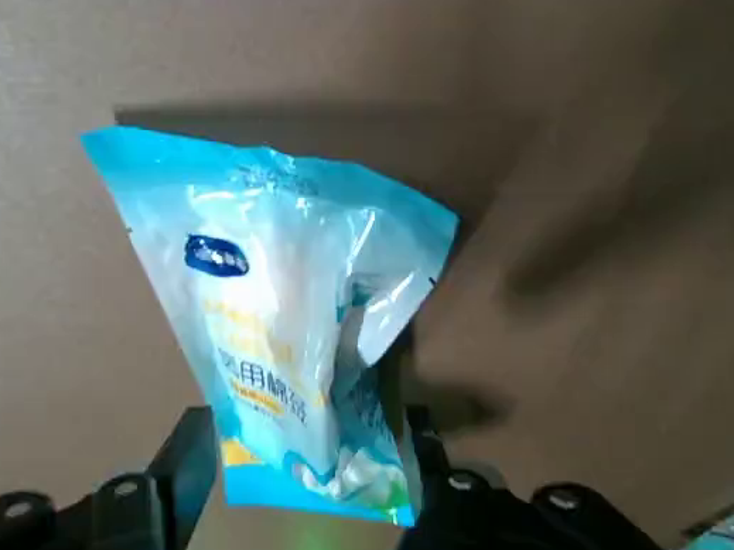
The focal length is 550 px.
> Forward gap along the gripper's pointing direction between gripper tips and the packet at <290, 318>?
Approx. 0.9 centimeters
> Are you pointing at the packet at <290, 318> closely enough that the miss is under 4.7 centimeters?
Yes
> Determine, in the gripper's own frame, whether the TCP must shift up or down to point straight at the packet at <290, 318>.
Up
